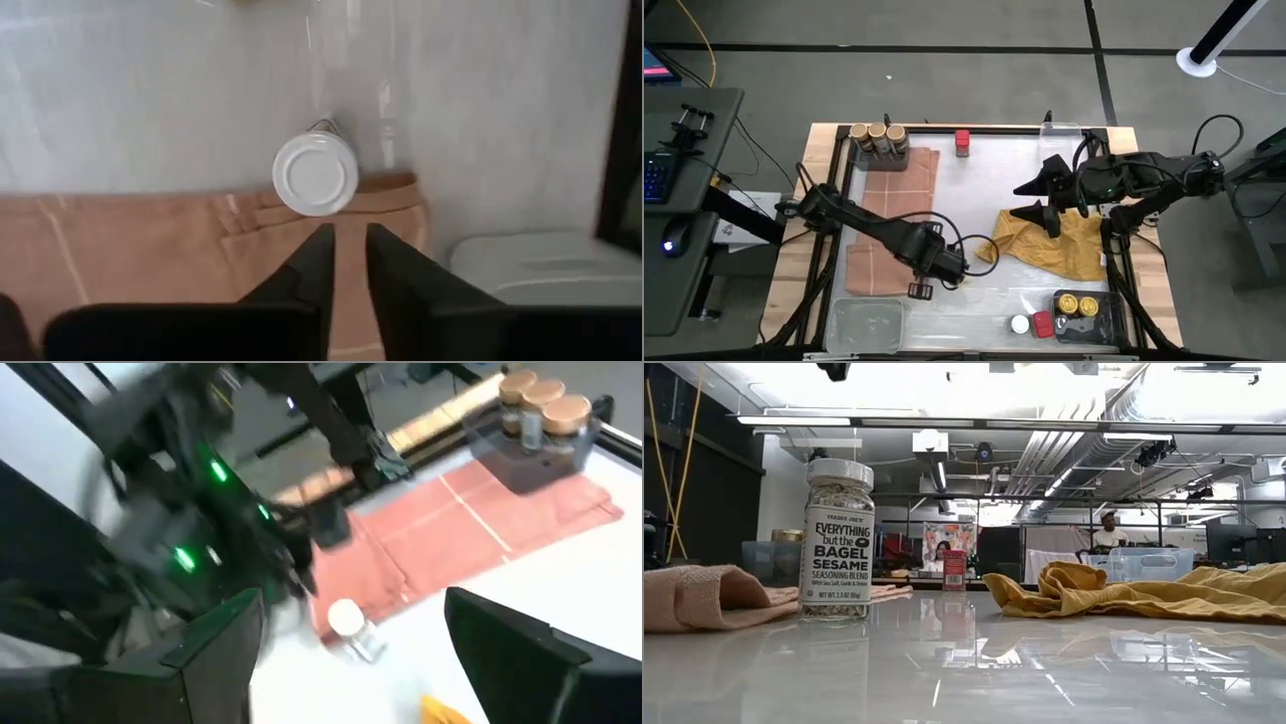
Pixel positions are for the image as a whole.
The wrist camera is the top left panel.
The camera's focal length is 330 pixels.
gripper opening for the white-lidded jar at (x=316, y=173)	4.5 cm
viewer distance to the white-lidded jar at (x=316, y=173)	16.6 cm
